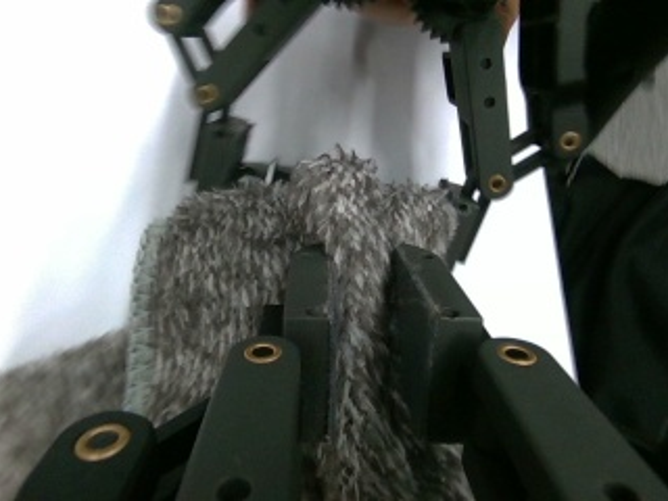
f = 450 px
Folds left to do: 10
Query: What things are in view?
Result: Grey fuzzy cloth, two black grippers, white surface, dark fabric.
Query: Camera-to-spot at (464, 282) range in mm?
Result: 180 mm
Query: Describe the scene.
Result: A grey fuzzy cloth is held up between black jaws in the foreground, over a white surface. Another black gripper with brass-coloured joints reaches in from the top and is also at the cloth. Dark fabric is visible along the right side.
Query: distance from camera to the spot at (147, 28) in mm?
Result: 200 mm
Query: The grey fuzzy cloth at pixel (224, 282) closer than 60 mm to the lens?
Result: no
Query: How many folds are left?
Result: There are 10 folds left to do.
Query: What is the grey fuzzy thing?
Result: It is a piece of fluffy cloth with a stitched edge.
